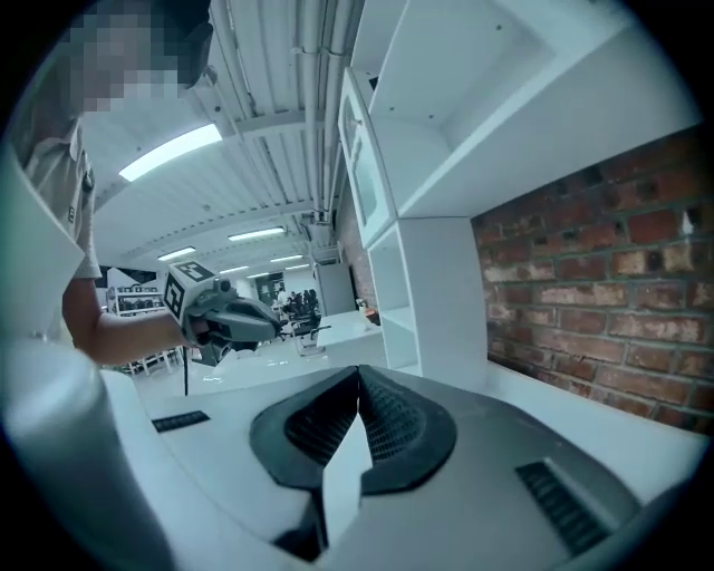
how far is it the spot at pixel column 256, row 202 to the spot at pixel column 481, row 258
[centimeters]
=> roughly 379.9 cm
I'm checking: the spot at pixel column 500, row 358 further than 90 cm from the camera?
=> no
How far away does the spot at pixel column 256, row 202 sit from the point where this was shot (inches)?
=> roughly 112.6 in
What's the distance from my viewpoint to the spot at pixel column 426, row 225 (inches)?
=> roughly 14.8 in
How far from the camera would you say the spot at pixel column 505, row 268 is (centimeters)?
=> roughly 41.1 cm
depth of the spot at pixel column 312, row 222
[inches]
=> roughly 157.1 in
